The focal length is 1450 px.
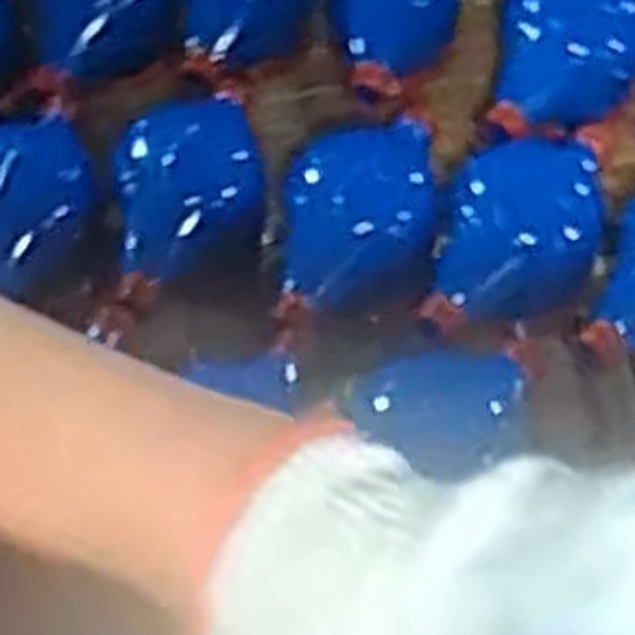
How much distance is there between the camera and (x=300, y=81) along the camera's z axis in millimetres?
903

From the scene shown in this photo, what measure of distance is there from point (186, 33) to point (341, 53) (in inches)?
3.79

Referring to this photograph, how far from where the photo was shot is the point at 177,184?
2.604 feet

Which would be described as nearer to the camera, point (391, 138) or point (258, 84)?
point (391, 138)

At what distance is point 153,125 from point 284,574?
1.756ft

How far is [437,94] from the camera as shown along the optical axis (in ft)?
2.945

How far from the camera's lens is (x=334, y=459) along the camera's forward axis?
311mm

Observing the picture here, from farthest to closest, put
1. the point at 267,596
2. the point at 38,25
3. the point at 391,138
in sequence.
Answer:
1. the point at 38,25
2. the point at 391,138
3. the point at 267,596

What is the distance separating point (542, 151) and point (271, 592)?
510 mm

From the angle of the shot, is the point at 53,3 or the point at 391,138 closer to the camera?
the point at 391,138

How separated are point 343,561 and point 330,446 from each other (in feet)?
0.083

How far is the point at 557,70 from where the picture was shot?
2.768 ft

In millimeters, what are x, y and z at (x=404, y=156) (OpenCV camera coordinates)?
(47, -86, 786)

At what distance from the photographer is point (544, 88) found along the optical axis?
847mm

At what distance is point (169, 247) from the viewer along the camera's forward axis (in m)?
0.802

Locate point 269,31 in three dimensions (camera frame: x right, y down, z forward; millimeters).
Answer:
(-28, -171, 892)

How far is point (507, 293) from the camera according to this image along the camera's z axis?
76.1 cm

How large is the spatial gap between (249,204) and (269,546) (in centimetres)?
50.2

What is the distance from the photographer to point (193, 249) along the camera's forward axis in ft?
2.620

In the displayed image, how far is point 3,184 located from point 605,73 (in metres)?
0.343

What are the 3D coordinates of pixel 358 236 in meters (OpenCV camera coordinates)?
(0.022, -0.042, 0.760)

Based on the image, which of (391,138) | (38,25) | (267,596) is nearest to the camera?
(267,596)
